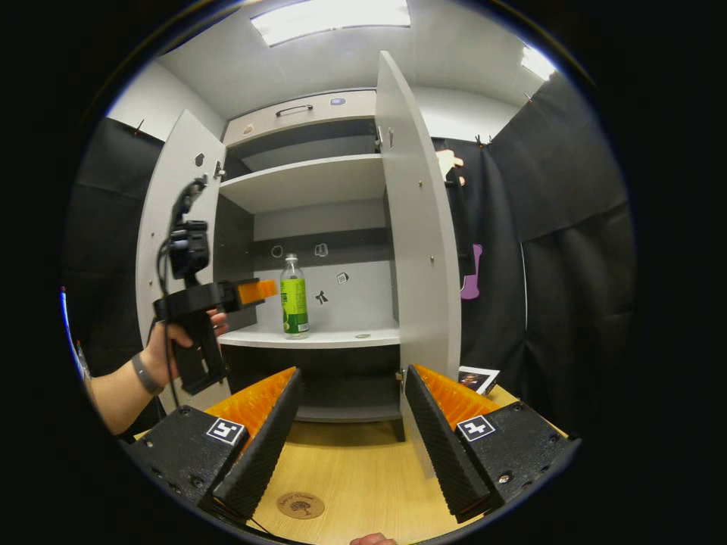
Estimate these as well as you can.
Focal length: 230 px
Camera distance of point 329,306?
About 72.0 centimetres
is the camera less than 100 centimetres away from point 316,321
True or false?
True
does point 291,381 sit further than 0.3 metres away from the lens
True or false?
False
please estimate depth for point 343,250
About 72.7 centimetres
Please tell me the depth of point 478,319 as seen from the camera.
About 89.7 centimetres
